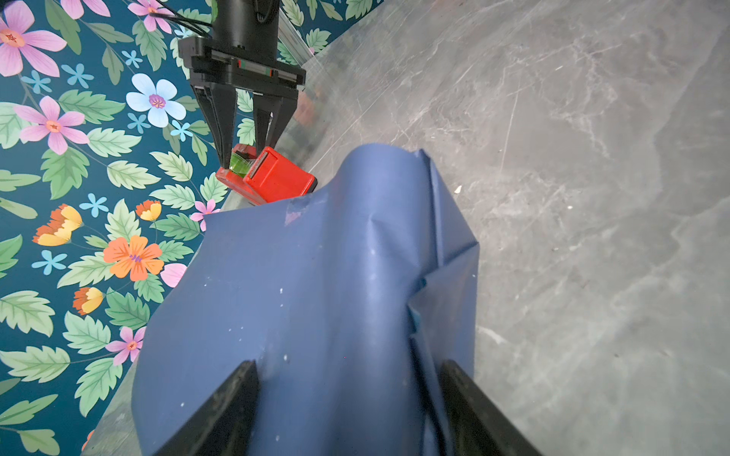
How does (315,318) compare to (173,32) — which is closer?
(315,318)

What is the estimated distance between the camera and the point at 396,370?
0.07 meters

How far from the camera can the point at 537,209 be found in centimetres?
13.7

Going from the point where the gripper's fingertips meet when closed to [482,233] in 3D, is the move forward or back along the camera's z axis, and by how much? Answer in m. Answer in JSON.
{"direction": "forward", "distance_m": 0.056}

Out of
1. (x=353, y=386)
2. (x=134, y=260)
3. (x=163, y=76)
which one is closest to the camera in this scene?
(x=353, y=386)

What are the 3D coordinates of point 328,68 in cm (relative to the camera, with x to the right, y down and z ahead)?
(-4.3, -30.3, 50.9)

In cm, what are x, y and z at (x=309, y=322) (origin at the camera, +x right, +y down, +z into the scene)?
(-1.6, 3.3, 9.8)

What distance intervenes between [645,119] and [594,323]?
0.10 m

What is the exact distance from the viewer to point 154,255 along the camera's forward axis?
1.540ft

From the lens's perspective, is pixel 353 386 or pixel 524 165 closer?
pixel 353 386

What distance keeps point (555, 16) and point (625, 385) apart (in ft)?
0.79

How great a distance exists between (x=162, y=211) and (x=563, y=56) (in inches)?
23.27

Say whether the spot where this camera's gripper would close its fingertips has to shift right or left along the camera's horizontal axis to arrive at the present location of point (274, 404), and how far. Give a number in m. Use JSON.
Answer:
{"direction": "left", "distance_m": 0.025}

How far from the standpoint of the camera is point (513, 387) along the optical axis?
0.11 metres

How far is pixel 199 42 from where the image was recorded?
199 millimetres

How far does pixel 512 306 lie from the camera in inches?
4.86

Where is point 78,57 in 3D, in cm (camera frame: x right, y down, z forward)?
(-44.0, -26.5, 41.2)

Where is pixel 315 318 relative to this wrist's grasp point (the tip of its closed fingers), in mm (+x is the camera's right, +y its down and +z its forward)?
(-12, -20, 3)

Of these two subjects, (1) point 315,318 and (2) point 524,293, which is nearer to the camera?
(1) point 315,318

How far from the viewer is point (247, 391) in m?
0.08

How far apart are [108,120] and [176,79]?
0.478 feet

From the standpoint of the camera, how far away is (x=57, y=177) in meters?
0.39

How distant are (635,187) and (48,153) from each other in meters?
0.65

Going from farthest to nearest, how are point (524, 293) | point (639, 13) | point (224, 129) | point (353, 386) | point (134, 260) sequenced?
point (134, 260) → point (224, 129) → point (639, 13) → point (524, 293) → point (353, 386)

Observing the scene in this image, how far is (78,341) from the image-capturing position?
0.40 m

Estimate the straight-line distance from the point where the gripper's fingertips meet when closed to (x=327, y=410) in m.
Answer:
0.02

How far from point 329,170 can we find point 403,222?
0.745 feet
